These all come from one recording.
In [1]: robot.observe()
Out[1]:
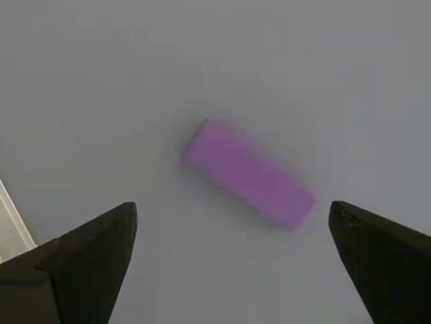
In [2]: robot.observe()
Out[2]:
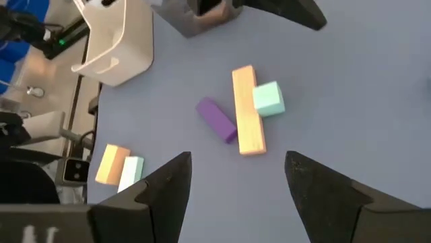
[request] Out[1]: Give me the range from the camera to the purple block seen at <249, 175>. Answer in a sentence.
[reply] Measured from the camera, the purple block seen at <249, 175> is 15.4 cm away.
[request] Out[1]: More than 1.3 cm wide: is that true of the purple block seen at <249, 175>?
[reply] yes
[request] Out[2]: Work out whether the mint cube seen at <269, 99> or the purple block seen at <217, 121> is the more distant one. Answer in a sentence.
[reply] For the mint cube seen at <269, 99> versus the purple block seen at <217, 121>, the deeper object is the purple block.
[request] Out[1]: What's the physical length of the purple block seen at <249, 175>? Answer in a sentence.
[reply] Based on the photo, the length of the purple block seen at <249, 175> is estimated at 7.4 cm.
